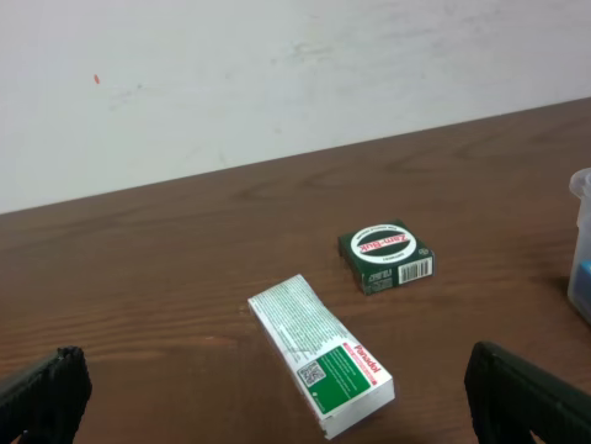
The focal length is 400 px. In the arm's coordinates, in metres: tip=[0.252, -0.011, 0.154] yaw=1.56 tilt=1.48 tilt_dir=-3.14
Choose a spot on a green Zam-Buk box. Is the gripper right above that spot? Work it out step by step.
Green Zam-Buk box: at (389, 258)
Where the gripper would land: below the picture
Offset right in the picture ≈ 0.082 m
Offset up in the picture ≈ 0.207 m
Picture right, in the arm's axes = (cos(yaw), sin(yaw)) = (cos(1.56), sin(1.56)) = (0.011, 1.000)
Picture up, in the arm's axes = (-sin(yaw), cos(yaw)) = (-1.000, 0.011)
Move = offset right × picture right + offset up × picture up = 0.082 × (0.011, 1.000) + 0.207 × (-1.000, 0.011) = (-0.206, 0.084) m
New position = tip + move = (0.252, -0.011) + (-0.206, 0.084) = (0.046, 0.073) m
Length of the move = √((-0.206)² + 0.084²) = 0.222 m
Lined up (within 0.02 m)? 0.222 ≥ 0.02, so no
